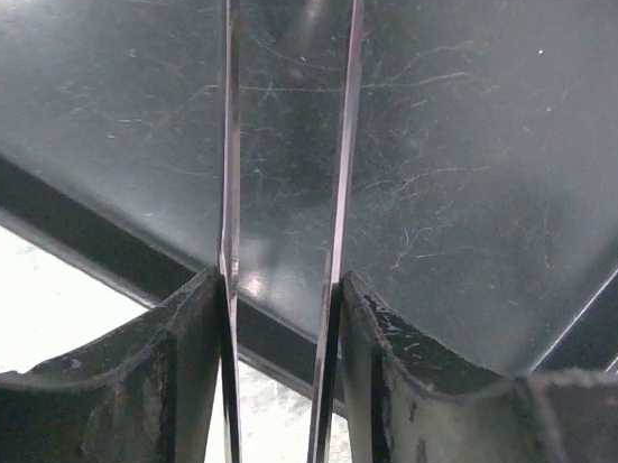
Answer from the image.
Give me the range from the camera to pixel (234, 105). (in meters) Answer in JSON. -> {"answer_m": 0.194}
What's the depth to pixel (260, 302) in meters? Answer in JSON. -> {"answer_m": 0.220}
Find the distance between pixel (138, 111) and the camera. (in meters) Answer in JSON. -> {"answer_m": 0.190}
